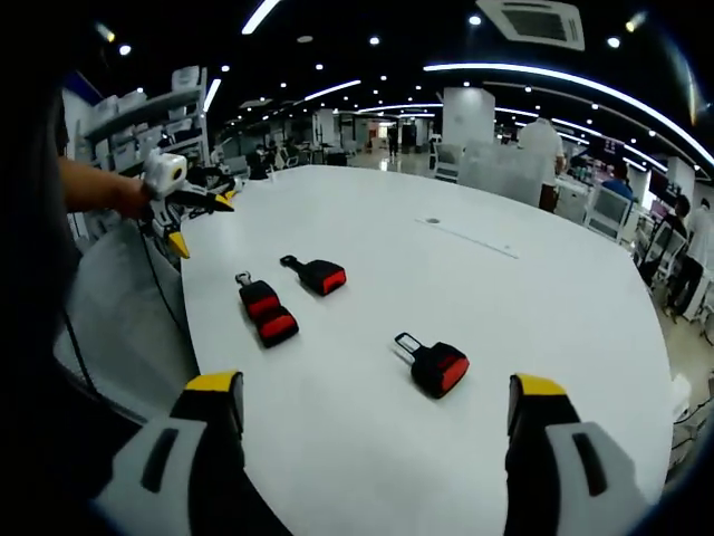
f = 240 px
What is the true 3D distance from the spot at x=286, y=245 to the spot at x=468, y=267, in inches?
around 15.4in
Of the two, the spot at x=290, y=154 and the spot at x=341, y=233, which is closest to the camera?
the spot at x=341, y=233
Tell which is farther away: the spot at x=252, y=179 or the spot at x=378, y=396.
the spot at x=252, y=179
